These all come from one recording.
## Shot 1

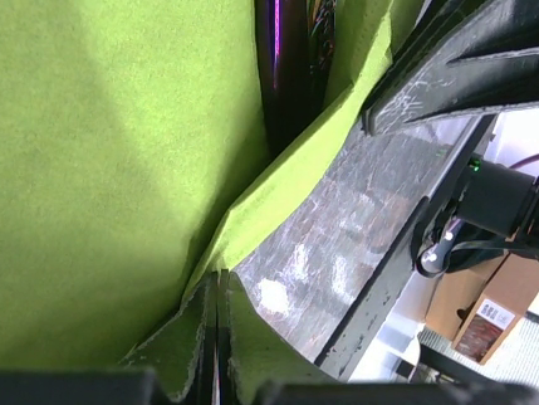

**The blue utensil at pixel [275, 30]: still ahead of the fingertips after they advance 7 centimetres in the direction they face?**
no

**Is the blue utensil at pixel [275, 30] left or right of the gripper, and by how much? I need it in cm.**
right by 1.5 centimetres

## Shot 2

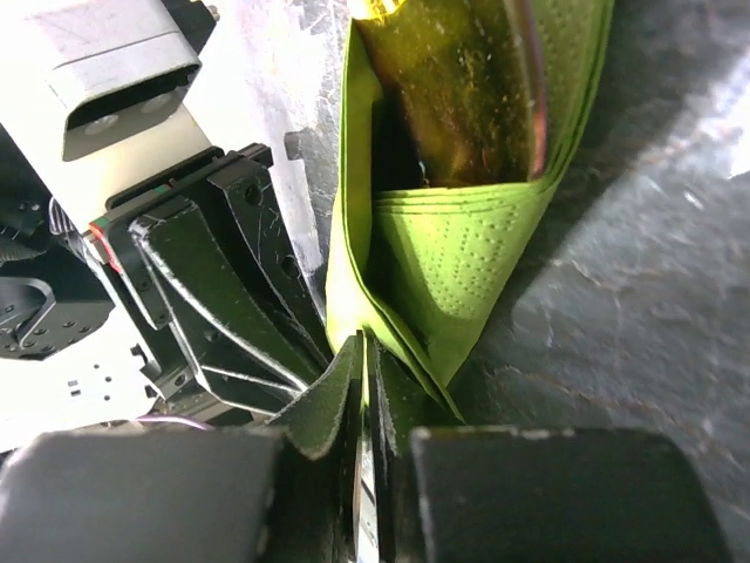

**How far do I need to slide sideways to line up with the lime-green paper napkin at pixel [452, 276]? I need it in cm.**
right by 1.7 centimetres

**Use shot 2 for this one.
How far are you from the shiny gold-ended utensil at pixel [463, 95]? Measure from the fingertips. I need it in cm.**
approx. 9.1 centimetres

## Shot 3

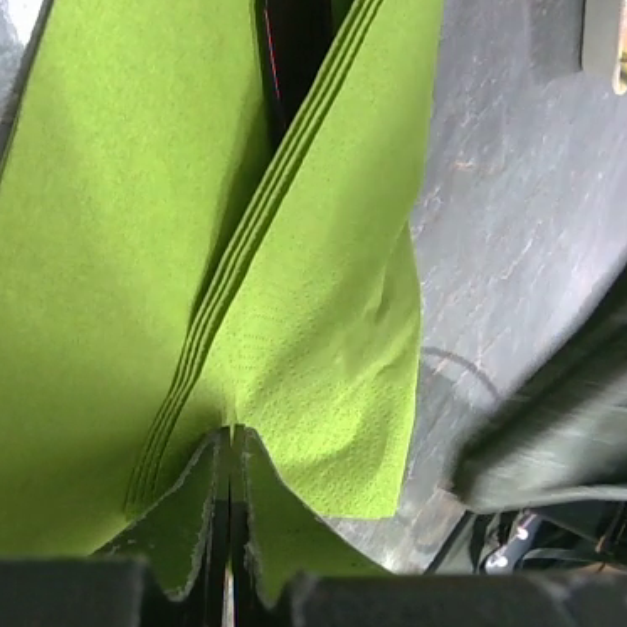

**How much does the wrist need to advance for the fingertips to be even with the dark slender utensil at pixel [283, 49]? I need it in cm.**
approx. 4.3 centimetres

